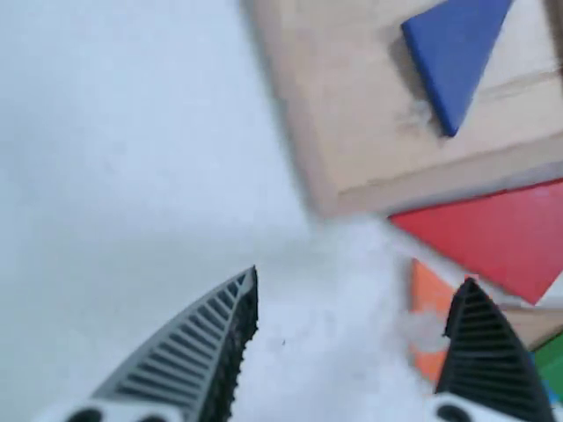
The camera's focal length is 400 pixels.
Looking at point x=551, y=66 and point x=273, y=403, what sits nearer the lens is point x=551, y=66.
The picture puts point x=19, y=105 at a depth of 18 cm.
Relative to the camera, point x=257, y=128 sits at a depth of 17 cm.
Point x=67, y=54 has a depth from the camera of 17 cm.
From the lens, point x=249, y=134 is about 17 cm away.
